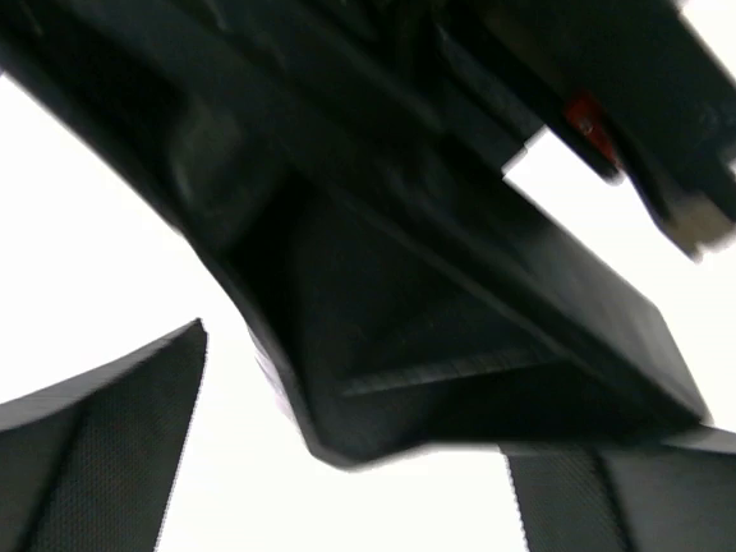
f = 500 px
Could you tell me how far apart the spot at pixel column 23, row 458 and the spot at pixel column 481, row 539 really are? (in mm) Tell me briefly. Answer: Around 301 millimeters.
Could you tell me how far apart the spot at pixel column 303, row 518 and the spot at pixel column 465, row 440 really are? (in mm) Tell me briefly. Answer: Around 272 millimeters.
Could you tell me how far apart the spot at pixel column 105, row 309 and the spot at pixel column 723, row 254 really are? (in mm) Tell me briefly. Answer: Around 431 millimeters.
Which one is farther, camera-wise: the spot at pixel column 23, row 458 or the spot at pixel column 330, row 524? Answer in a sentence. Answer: The spot at pixel column 330, row 524 is the more distant one.
